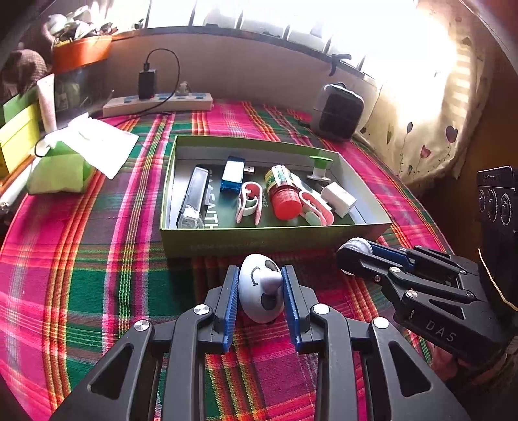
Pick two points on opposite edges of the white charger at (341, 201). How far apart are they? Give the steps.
Physical size ≈ 4.2 cm
Opposite edges: (325, 186), (350, 210)
Size in pixels = √((350 − 325)² + (210 − 186)²) = 35 px
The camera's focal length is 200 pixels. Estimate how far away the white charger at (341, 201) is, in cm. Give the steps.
Depth = focal length × physical size / size in pixels = 200 × 4.2 / 35 = 24.0 cm
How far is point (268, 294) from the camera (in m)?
0.108
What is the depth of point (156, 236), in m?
0.159
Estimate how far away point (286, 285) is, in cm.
9.9
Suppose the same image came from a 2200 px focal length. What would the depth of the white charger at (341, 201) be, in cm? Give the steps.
Depth = focal length × physical size / size in pixels = 2200 × 4.2 / 35 = 264.0 cm
